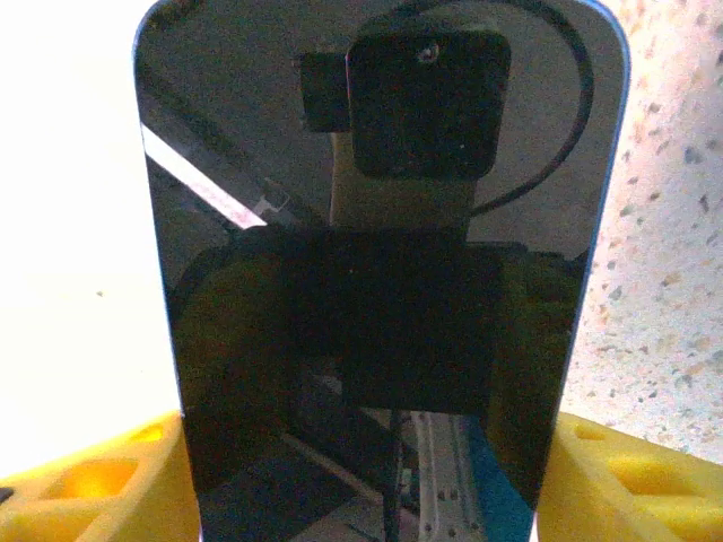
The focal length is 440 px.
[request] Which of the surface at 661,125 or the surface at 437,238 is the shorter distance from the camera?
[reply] the surface at 437,238
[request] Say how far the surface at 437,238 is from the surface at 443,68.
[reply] 2.4 centimetres
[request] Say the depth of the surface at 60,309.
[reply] 12.1 centimetres
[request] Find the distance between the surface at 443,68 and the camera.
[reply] 5.9 centimetres
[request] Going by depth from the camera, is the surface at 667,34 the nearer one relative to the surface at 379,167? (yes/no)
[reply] no
